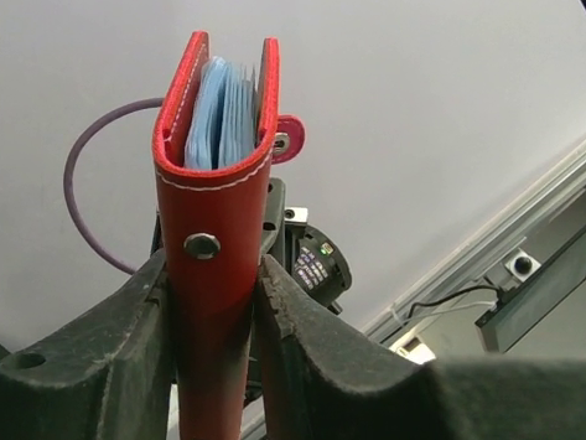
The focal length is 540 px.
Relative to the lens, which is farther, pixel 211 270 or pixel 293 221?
pixel 293 221

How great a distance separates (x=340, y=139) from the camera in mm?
767

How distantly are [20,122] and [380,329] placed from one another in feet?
1.995

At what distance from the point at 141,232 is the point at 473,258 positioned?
1.617 ft

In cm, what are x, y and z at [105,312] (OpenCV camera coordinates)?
(-3.4, 1.7, 9.4)

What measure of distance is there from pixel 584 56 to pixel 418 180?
0.290 m

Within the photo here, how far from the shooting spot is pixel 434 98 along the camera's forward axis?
77.5 cm

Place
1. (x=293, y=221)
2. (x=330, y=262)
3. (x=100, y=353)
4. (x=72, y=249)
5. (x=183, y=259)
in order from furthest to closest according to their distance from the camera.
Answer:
(x=72, y=249) → (x=330, y=262) → (x=293, y=221) → (x=183, y=259) → (x=100, y=353)

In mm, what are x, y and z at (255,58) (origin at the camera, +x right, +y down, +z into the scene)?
(-51, -218, 718)

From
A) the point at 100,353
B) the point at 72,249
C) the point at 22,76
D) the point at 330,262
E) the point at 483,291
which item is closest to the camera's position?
the point at 100,353

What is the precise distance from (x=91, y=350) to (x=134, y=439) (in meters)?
0.014

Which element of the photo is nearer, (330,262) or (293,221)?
(293,221)

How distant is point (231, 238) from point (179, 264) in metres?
0.013

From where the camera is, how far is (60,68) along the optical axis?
69.0 centimetres

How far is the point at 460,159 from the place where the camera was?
2.651 feet

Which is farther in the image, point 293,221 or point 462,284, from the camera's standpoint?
point 462,284

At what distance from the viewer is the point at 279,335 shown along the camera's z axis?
0.299 feet

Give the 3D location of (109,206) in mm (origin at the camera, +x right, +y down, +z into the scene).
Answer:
(-266, -20, 750)

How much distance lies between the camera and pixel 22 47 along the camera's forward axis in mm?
675

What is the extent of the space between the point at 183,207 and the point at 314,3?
675 mm

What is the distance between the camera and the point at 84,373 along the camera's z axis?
0.210ft

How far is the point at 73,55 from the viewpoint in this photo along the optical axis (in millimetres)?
689

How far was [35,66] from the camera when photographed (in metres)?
0.684
